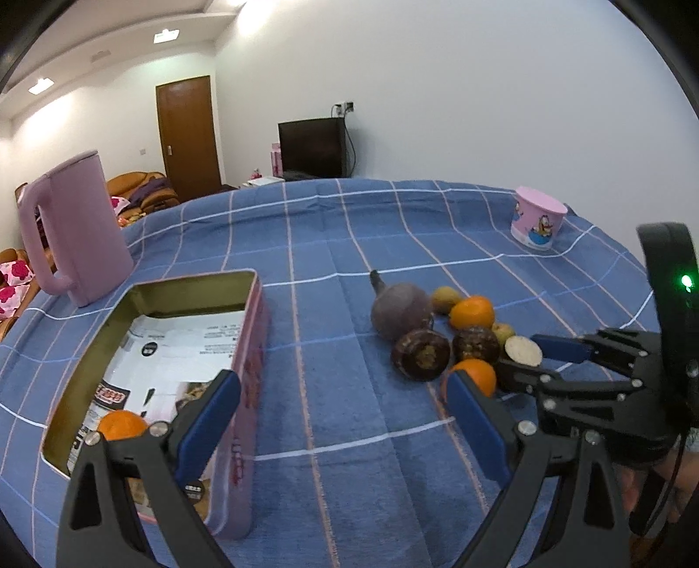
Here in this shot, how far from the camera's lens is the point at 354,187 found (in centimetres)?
40.8

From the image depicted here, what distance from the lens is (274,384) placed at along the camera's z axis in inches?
7.20

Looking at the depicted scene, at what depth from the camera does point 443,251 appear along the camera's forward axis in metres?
0.338

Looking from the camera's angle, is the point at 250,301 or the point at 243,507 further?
the point at 250,301

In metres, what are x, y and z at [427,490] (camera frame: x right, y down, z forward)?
(0.049, 0.108, 0.117)

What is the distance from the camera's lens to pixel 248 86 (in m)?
2.175

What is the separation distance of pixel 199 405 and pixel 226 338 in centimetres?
14.6

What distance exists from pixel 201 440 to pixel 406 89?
1.541 metres

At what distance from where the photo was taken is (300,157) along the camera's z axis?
5.807 ft

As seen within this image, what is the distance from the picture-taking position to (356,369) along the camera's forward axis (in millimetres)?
192

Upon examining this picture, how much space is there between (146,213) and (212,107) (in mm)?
2180

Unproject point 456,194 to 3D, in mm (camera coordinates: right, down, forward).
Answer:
(204, -186, 419)

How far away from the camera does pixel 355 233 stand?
0.382m

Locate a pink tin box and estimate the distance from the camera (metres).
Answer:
(245,349), 0.160 metres

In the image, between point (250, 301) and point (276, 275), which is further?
point (276, 275)

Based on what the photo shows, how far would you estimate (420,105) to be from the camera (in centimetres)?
104.4

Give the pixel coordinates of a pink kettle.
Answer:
(76, 231)

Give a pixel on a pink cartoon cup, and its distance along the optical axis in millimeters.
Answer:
(538, 223), 334 millimeters

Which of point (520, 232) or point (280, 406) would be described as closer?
point (280, 406)

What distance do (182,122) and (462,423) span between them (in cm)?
458.9
